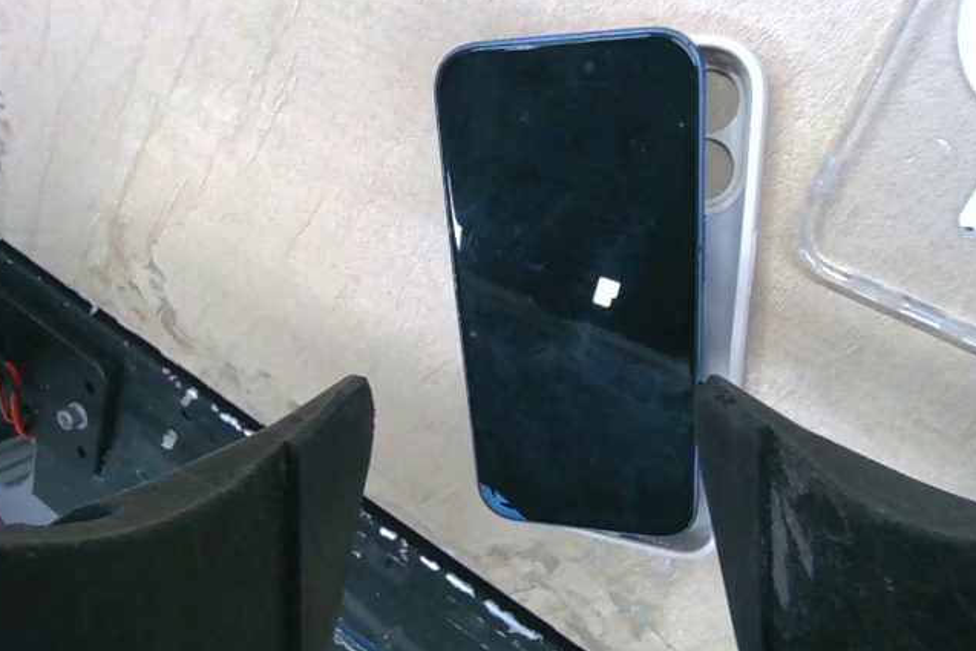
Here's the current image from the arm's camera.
How long do you think the blue phone is?
Options: 5.7 inches | 10.9 inches
5.7 inches
For a 1 inch opening, is the blue phone narrow enough?
Options: Yes | No
No
So how far is the white-rimmed case at (x=737, y=143) from the blue phone at (x=572, y=273)?
Options: 1.2 inches | 2.2 inches | 7.6 inches | 4.1 inches
2.2 inches
